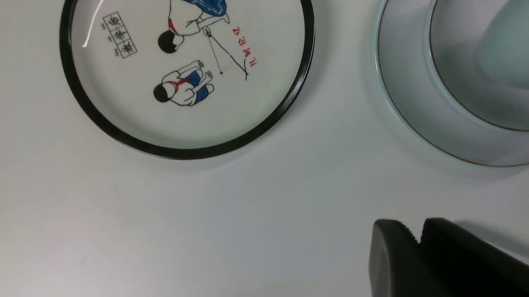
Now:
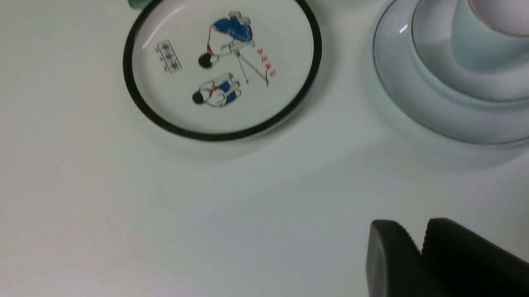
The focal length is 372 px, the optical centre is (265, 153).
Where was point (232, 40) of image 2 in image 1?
[200, 14]
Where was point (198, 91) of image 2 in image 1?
[160, 85]
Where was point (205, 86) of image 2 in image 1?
[168, 77]
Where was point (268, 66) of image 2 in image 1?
[246, 52]
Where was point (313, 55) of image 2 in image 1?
[303, 43]
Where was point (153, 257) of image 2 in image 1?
[121, 285]
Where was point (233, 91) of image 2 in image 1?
[204, 86]
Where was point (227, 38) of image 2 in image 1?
[194, 11]
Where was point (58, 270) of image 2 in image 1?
out of view
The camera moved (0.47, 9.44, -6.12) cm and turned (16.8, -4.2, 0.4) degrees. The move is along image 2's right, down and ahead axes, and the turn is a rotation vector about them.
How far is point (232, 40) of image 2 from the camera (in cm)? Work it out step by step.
In image 1: (200, 14)
Lens distortion: small
Without the rotation = (200, 14) rotated by (-16.8, 4.2, -0.4) degrees = (231, 130)
Shift in y = 130 - 40 = 90 px
Pixels from centre = 130 - 153 = -23 px
Depth = (focal length · move down - pixels from centre · move ahead) / shift = (372 · 9.44 - (-23) · (-6.12)) / 90 = (3511.68 - 140.76) / 90 = 3370.92 / 90 = 37.5 cm
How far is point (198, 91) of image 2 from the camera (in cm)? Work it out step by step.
In image 1: (160, 85)
Lens distortion: small
Without the rotation = (160, 85) rotated by (-16.8, 4.2, -0.4) degrees = (190, 196)
Shift in y = 196 - 91 = 105 px
Pixels from centre = 196 - 153 = 43 px
Depth = (focal length · move down - pixels from centre · move ahead) / shift = (372 · 9.44 - 43 · (-6.12)) / 105 = (3511.68 - (-263.16)) / 105 = 3774.84 / 105 = 36.0 cm
